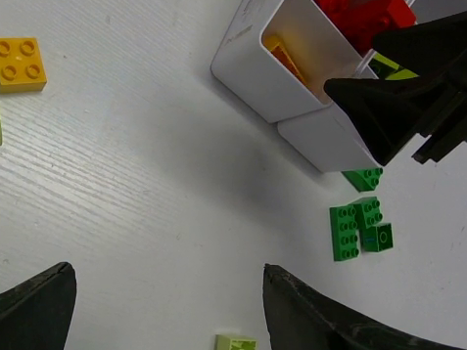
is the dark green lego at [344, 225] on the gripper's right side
yep
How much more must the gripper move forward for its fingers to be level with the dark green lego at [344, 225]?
20.2 cm
